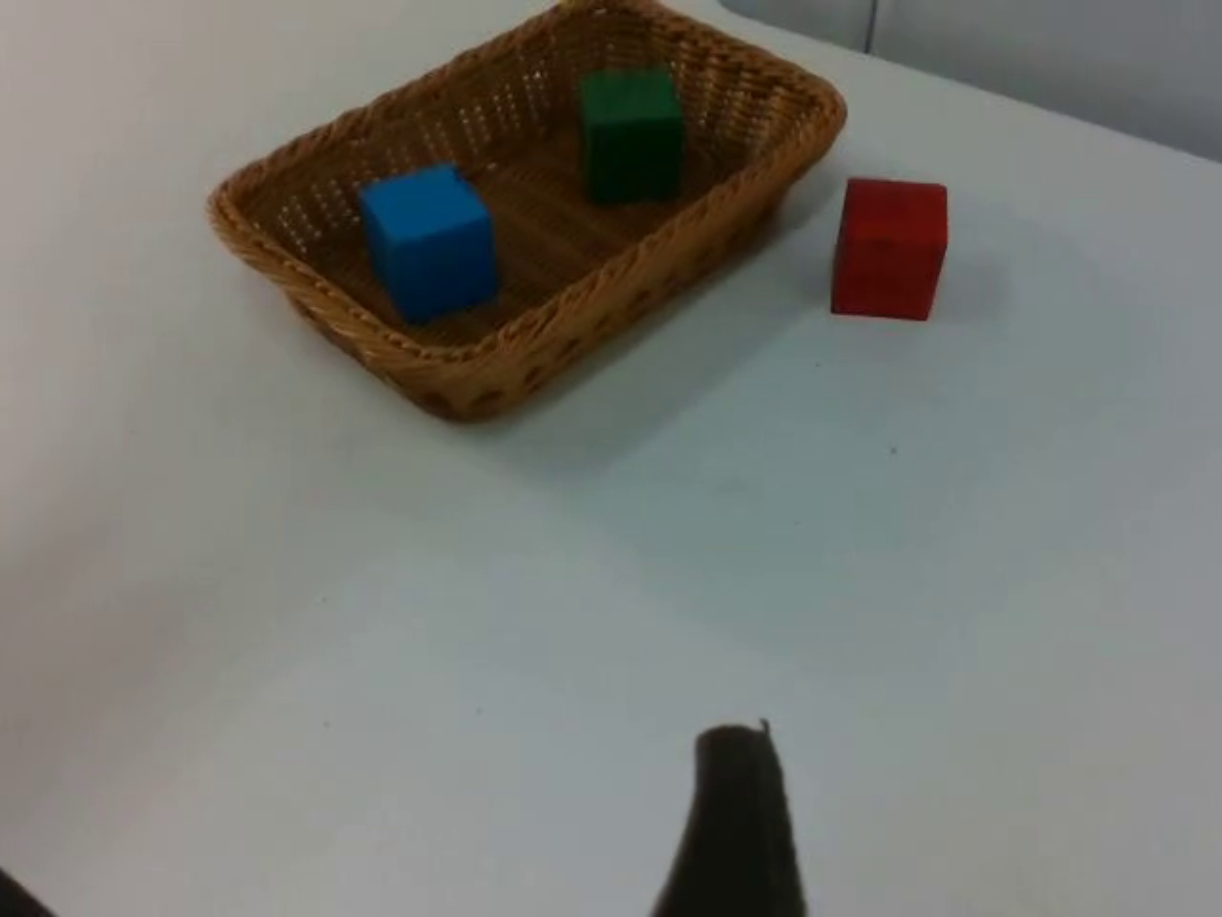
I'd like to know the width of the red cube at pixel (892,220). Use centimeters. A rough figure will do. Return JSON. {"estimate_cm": 5}
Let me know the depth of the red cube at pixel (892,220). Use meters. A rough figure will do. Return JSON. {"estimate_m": 0.56}
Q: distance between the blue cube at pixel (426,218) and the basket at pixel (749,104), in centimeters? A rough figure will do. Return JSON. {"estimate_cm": 20}
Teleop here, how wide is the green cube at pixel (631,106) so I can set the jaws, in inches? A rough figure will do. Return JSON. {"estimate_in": 2}
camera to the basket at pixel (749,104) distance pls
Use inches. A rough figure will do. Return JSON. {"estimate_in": 25}
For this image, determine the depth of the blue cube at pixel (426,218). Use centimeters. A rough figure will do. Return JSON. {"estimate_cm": 55}
